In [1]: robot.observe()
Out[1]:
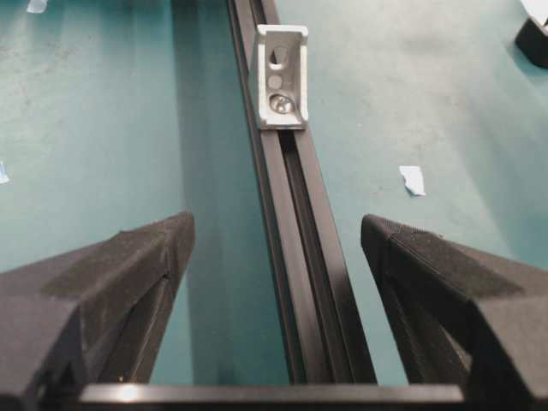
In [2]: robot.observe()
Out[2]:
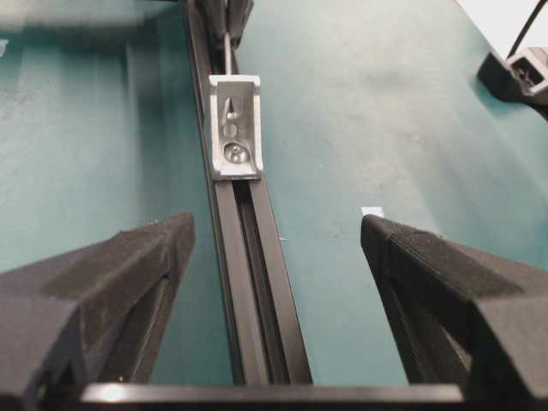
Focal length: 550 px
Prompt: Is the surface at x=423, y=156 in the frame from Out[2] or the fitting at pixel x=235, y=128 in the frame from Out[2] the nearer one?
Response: The fitting at pixel x=235, y=128 in the frame from Out[2]

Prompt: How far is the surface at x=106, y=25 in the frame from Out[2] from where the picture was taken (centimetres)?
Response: ~31.9 centimetres

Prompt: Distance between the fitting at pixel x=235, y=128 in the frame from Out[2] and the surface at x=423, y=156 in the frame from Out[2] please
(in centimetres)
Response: ~12.1 centimetres

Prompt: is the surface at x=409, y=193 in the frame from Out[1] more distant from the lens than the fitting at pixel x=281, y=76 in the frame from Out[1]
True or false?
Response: True

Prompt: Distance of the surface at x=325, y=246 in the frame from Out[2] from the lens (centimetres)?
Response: ~23.4 centimetres

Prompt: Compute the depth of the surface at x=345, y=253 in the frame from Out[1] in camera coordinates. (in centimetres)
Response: ~21.6 centimetres

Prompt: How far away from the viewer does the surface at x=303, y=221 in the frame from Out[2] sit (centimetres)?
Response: ~24.1 centimetres

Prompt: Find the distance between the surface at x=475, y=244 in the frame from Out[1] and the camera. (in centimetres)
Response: ~23.0 centimetres

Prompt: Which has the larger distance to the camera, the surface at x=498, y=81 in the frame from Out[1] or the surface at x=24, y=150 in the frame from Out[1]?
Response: The surface at x=498, y=81 in the frame from Out[1]

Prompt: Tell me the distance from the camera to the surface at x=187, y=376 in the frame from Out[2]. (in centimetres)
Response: ~18.4 centimetres

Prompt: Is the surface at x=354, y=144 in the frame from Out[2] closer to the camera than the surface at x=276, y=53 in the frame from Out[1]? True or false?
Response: False

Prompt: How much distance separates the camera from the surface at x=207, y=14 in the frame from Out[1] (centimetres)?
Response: ~30.9 centimetres

